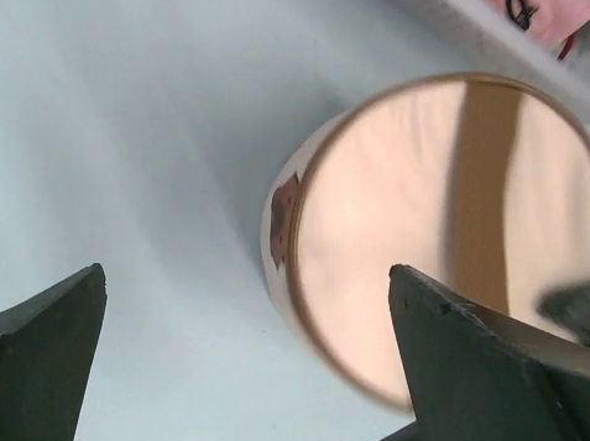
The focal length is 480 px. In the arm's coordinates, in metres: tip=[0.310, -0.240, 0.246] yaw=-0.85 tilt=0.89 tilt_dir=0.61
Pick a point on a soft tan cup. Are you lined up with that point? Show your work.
Soft tan cup: pixel (463, 178)
Where the gripper would land if lowered vertically: (208, 245)
Offset right in the image ≈ 0.107 m
Offset up in the image ≈ 0.037 m
Image right, in the arm's axes = (cos(yaw), sin(yaw)) = (cos(-0.85), sin(-0.85)) = (0.660, -0.751)
Image up, in the arm's axes = (-sin(yaw), cos(yaw)) = (0.751, 0.660)
Move = offset right × image right + offset up × image up = 0.107 × (0.660, -0.751) + 0.037 × (0.751, 0.660) = (0.098, -0.056) m
New position = tip + move = (0.310, -0.240) + (0.098, -0.056) = (0.408, -0.296) m
Distance to move = √(0.098² + (-0.056)²) = 0.113 m
Lined up (within 0.02 m)? 0.113 ≥ 0.02, so no
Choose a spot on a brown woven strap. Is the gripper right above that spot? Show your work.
Brown woven strap: pixel (490, 108)
Where the gripper would land if lowered vertically: (208, 245)
Offset right in the image ≈ 0.119 m
Offset up in the image ≈ 0.069 m
Image right, in the arm's axes = (cos(yaw), sin(yaw)) = (cos(-0.85), sin(-0.85)) = (0.660, -0.751)
Image up, in the arm's axes = (-sin(yaw), cos(yaw)) = (0.751, 0.660)
Move = offset right × image right + offset up × image up = 0.119 × (0.660, -0.751) + 0.069 × (0.751, 0.660) = (0.130, -0.044) m
New position = tip + move = (0.310, -0.240) + (0.130, -0.044) = (0.440, -0.284) m
Distance to move = √(0.130² + (-0.044)²) = 0.137 m
Lined up (within 0.02 m)? 0.137 ≥ 0.02, so no
